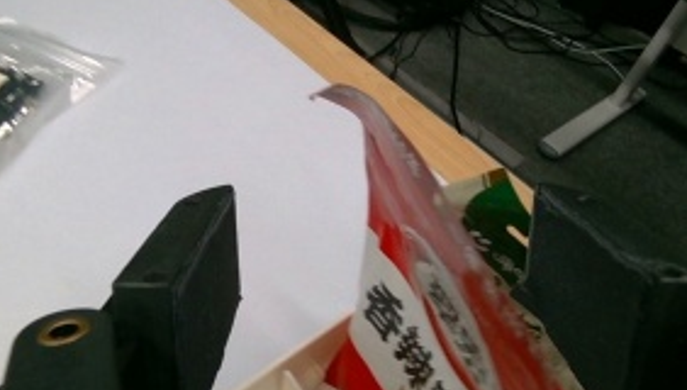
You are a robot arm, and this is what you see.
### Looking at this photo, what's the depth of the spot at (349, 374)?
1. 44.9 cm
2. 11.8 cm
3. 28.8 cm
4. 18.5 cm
3

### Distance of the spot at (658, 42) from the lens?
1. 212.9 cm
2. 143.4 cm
2

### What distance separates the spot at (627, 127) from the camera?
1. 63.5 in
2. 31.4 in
1

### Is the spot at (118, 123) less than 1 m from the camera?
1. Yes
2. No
1

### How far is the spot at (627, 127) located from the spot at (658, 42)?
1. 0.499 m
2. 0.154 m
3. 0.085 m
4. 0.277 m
4

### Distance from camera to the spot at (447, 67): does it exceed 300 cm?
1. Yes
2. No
2

